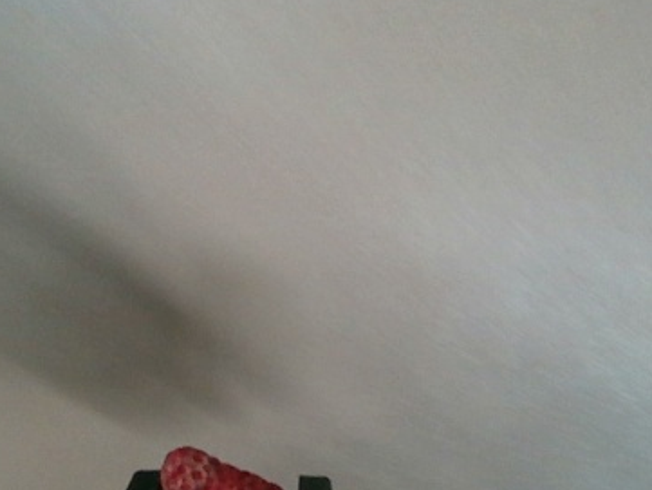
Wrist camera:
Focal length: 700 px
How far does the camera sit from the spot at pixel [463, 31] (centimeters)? Roughly 19.2 cm
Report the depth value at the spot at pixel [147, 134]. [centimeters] Roughly 19.0 cm
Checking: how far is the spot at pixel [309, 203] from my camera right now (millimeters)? Roughly 196 mm
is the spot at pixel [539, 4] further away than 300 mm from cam No
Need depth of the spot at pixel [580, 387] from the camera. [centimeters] Roughly 21.2 cm
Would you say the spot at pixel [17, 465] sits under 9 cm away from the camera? No
